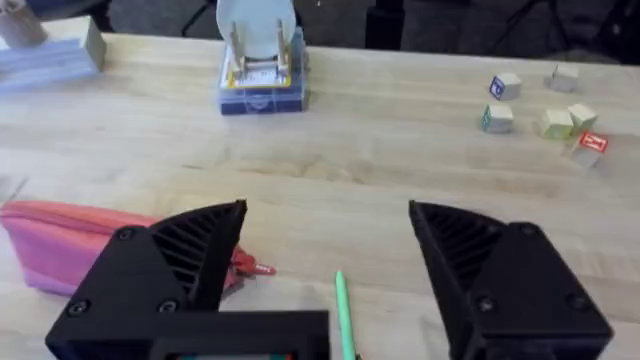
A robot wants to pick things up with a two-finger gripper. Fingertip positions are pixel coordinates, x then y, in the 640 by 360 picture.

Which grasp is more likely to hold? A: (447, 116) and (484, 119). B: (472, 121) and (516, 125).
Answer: B

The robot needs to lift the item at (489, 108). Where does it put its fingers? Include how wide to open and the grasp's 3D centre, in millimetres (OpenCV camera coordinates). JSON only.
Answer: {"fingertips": [[475, 122], [513, 125]], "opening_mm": 53, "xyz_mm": [244, -73, 525]}

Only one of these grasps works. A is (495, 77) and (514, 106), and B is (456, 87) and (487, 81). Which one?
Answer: A

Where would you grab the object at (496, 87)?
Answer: [[483, 93], [527, 91]]

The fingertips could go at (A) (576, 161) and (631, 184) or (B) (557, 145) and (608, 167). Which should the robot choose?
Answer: B

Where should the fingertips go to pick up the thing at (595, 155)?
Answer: [[561, 145], [605, 162]]

